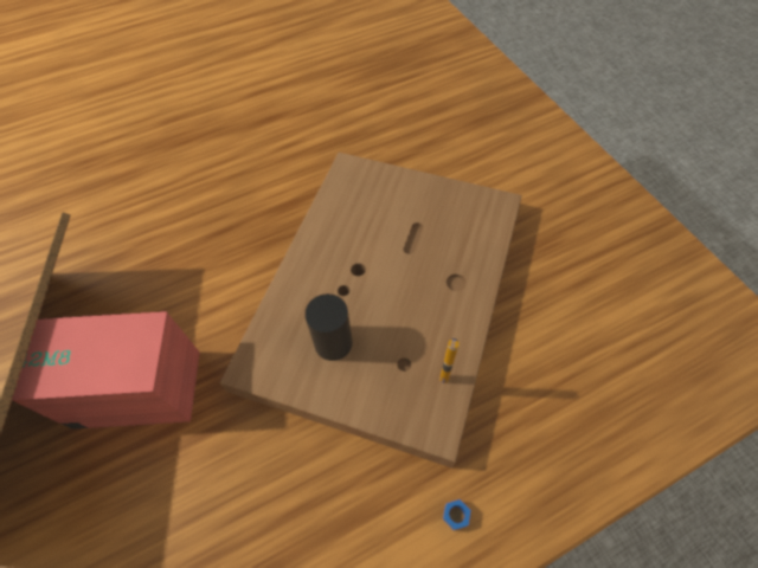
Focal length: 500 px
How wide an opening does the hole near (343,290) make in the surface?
About 0.3 inches.
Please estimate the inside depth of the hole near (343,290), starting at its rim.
About 0.4 inches.
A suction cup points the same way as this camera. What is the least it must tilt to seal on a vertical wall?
About 59°.
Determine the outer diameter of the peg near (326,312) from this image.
About 0.9 inches.
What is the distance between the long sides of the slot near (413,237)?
About 0.3 inches.
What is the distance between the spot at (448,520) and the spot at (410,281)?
About 5.5 inches.
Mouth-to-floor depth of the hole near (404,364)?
About 0.2 inches.
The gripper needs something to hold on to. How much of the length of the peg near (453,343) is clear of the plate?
About 2.0 inches.
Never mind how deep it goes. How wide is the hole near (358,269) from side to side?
About 0.4 inches.
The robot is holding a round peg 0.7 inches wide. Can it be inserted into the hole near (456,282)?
No.
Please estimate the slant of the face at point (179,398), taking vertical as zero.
About 0°.
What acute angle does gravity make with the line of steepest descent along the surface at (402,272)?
About 90°.
